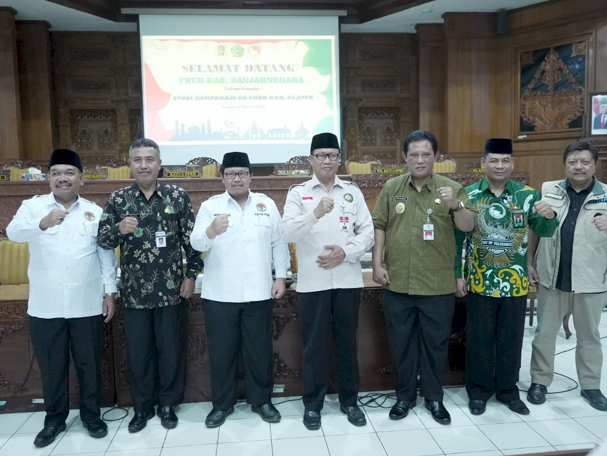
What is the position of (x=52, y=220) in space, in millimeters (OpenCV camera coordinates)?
(-1267, -40, 2314)

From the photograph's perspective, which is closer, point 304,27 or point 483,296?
point 483,296

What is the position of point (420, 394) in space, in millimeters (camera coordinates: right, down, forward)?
(716, 1011, 2764)

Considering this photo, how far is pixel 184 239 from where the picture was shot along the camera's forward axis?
8.78 ft

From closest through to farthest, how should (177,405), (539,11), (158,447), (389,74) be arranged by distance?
(158,447)
(177,405)
(539,11)
(389,74)

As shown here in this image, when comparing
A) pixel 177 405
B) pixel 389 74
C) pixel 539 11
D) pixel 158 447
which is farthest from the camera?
pixel 389 74

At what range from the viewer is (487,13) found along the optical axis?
26.2ft

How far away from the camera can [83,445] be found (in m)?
2.43

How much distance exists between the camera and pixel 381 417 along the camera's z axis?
2665 millimetres

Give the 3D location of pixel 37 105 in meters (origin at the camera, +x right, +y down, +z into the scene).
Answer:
(-4.70, -2.16, 8.08)

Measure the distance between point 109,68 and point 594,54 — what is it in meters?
8.25

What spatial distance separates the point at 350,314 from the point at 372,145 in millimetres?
6917

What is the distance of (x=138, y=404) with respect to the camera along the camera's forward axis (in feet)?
8.50

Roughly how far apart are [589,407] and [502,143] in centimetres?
167

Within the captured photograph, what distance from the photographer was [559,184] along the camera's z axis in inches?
111

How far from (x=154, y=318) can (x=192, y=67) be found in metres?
5.93

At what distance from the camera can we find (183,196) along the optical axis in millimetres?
2707

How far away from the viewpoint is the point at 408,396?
2.68m

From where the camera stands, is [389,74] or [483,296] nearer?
[483,296]

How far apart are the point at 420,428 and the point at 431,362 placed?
364mm

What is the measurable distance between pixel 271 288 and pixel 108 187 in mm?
3603

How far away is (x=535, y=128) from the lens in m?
7.81

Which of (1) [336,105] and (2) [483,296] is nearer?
(2) [483,296]
